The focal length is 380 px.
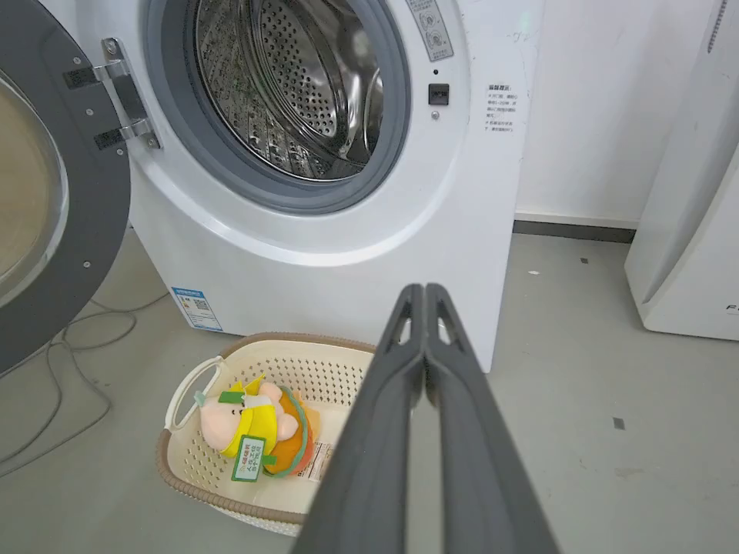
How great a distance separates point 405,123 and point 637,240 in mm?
620

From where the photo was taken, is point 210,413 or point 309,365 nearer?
point 210,413

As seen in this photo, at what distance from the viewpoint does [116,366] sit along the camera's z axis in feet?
2.692

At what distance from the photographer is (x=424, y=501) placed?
533 mm

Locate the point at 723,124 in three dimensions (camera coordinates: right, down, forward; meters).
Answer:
(0.503, -0.219, 0.463)

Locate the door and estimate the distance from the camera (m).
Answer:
(11, 200), 0.438 m

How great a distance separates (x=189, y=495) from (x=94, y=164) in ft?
1.357

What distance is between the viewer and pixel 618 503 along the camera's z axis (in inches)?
19.15

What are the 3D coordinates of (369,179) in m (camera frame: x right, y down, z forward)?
(0.001, -0.129, 0.498)

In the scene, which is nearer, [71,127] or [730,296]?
[71,127]

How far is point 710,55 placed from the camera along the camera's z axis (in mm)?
488

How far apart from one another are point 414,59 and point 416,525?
581 mm

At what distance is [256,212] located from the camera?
1.956 feet

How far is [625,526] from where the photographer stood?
463 millimetres

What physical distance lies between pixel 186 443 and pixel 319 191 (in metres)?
0.378

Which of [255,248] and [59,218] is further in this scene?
[255,248]

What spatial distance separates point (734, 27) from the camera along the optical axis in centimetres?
42.8

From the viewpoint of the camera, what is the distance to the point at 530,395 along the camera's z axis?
2.092ft
